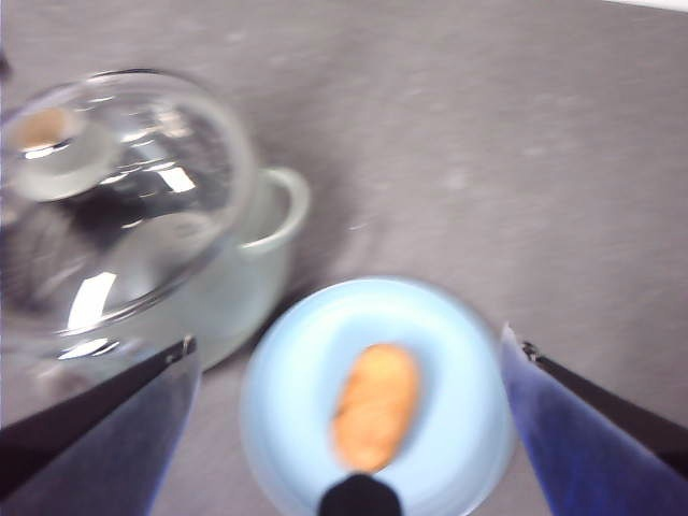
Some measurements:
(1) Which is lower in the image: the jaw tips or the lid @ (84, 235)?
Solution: The jaw tips
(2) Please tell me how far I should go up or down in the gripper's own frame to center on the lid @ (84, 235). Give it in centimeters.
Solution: Down by 7.0 cm
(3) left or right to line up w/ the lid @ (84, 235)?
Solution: Left
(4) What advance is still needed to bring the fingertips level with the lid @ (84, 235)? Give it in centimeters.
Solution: 30.4 cm
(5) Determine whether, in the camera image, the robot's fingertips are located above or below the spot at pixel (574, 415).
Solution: Above
